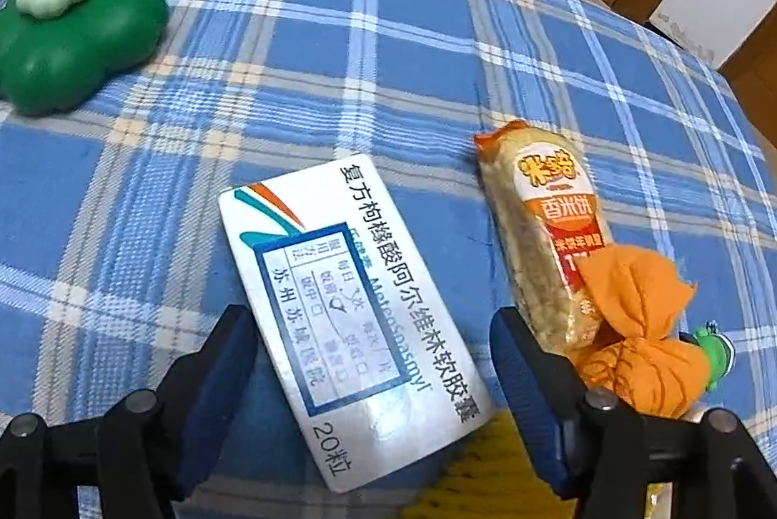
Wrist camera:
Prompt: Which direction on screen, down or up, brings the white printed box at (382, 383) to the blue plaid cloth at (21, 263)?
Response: up

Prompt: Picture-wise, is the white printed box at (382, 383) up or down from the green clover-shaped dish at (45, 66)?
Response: down

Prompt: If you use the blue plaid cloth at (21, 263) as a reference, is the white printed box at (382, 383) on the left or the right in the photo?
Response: right

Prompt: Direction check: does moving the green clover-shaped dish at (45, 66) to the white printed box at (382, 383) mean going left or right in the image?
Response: right

